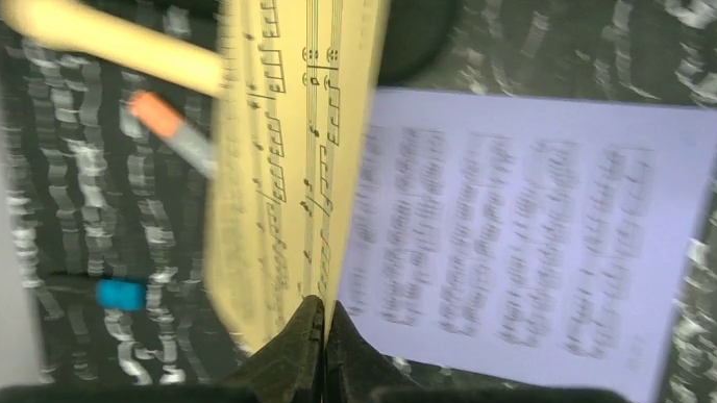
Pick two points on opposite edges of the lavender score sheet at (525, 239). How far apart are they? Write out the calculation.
Actual span: about 20.8 cm
Edge pixels: (499, 375), (553, 99)
Span in the image = sqrt((553 - 499)^2 + (375 - 99)^2) = 281 px
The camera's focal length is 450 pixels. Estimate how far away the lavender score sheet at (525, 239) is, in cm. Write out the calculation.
Depth = focal length * actual span / span in the image = 450 * 20.8 / 281 = 33.3 cm
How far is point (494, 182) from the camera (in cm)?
32.9
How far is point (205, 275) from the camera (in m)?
0.405
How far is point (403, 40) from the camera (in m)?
0.316
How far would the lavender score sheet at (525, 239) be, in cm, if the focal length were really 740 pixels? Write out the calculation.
Depth = focal length * actual span / span in the image = 740 * 20.8 / 281 = 54.8 cm
